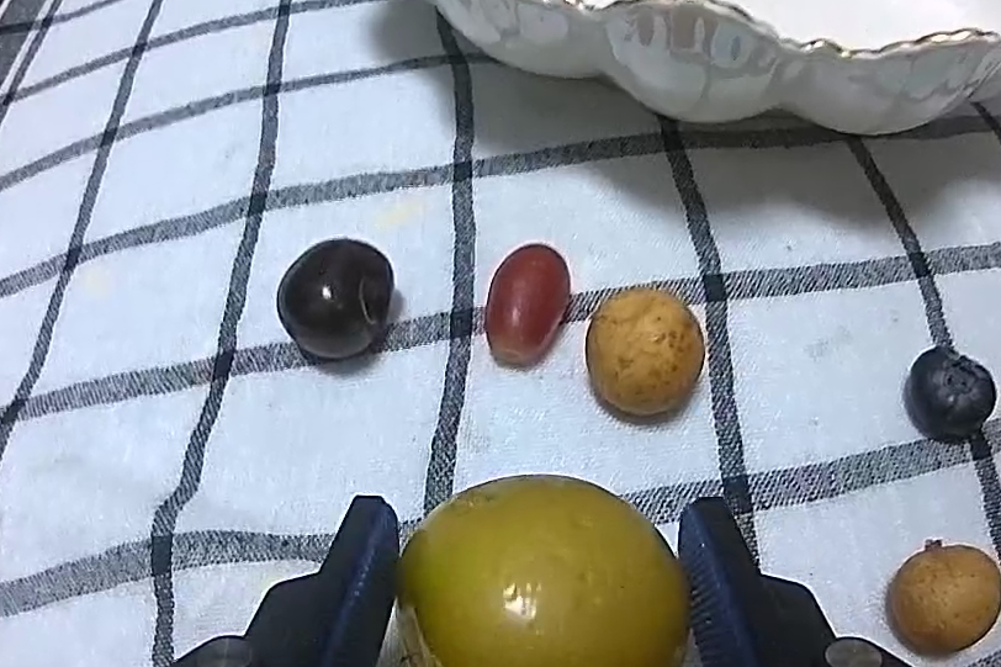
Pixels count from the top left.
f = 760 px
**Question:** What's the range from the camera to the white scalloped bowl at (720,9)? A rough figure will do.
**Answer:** 0.14 m.

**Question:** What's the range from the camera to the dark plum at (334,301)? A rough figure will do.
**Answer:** 0.16 m.

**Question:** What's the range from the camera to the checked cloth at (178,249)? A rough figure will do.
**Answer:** 0.20 m.

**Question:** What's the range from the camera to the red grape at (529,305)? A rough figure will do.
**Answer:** 0.17 m.

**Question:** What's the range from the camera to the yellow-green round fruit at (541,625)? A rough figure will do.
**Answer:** 0.09 m.

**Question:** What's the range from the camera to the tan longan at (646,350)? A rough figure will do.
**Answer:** 0.15 m.

